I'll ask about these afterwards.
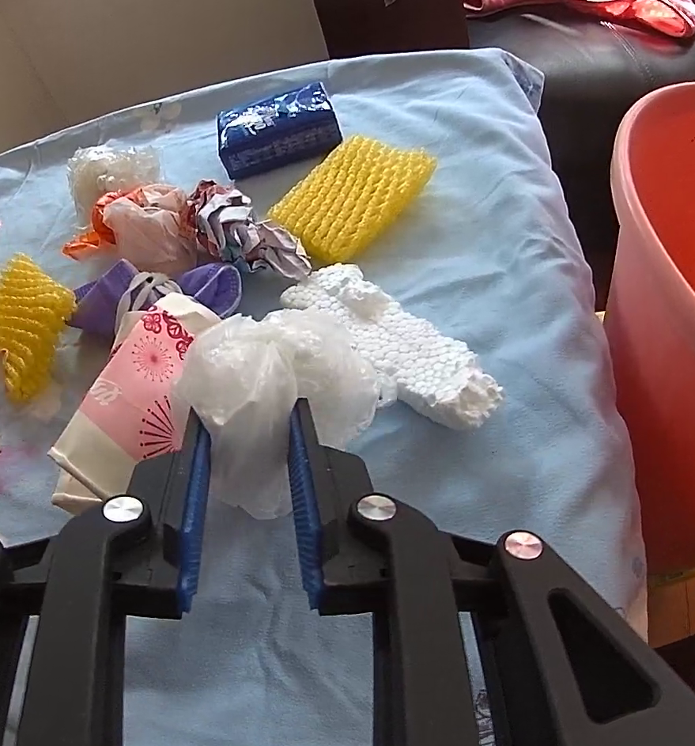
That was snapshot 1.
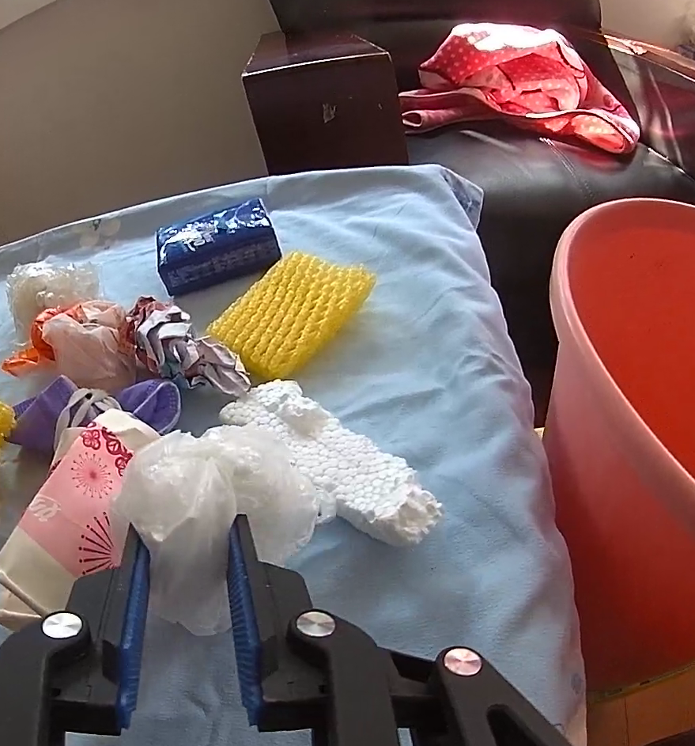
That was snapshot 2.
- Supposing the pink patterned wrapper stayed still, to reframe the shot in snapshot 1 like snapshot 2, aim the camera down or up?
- up
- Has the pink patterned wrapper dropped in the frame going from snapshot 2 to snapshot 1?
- no
